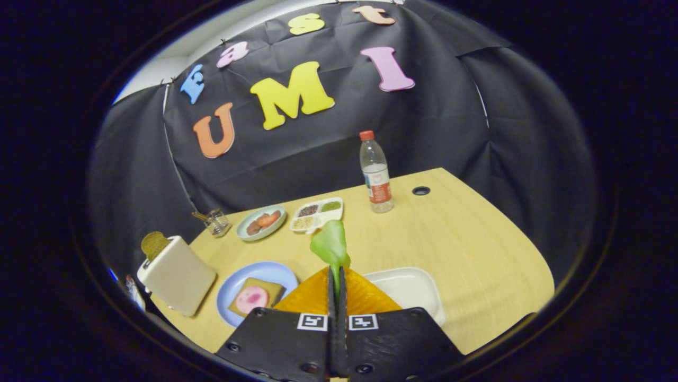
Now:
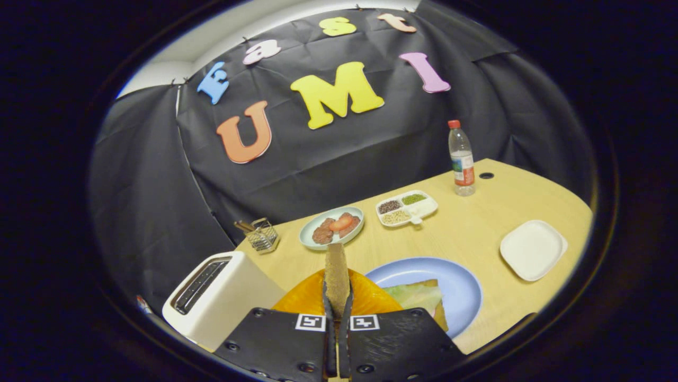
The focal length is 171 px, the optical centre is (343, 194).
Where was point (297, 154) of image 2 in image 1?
[253, 152]
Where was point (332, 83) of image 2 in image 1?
[286, 85]
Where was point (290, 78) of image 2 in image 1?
[251, 81]
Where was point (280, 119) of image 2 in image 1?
[242, 120]
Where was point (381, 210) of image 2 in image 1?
[300, 213]
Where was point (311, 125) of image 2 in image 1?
[266, 126]
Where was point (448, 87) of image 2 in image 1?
[412, 84]
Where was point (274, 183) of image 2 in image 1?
[236, 176]
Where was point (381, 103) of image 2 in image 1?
[331, 103]
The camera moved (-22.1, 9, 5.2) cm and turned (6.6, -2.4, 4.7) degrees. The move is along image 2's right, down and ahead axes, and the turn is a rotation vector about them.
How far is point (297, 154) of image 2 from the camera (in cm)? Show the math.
In image 1: (253, 152)
Lens distortion: too large to triangulate
Depth by eye ≈ 72.5 cm
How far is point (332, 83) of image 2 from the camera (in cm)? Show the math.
In image 1: (286, 85)
Lens distortion: too large to triangulate
Depth by eye ≈ 60.8 cm
